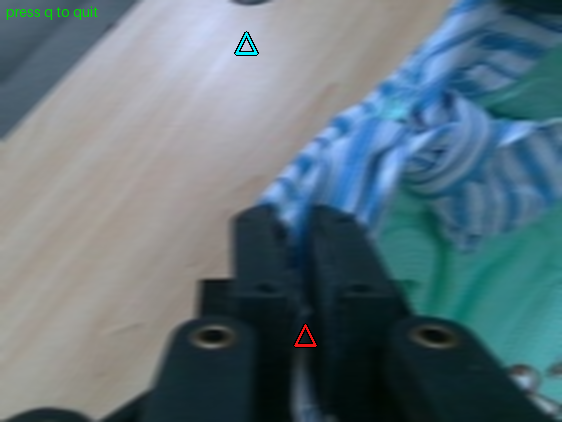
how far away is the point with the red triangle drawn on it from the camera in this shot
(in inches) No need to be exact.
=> about 4 in
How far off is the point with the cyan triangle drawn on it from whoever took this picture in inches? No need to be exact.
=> about 14 in
